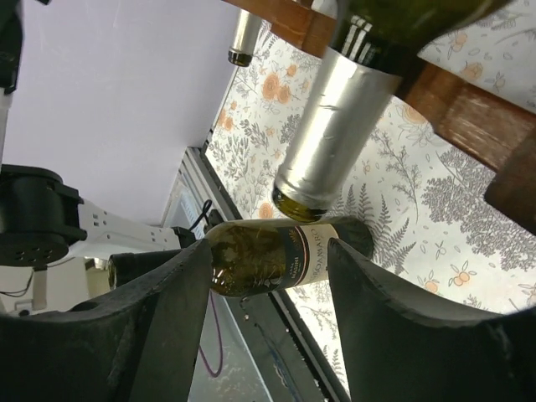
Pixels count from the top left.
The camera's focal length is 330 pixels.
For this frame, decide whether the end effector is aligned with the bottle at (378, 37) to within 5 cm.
no
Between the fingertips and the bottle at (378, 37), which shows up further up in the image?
the bottle at (378, 37)
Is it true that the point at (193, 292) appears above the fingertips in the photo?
no
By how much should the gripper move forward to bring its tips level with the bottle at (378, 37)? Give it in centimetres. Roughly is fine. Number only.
2
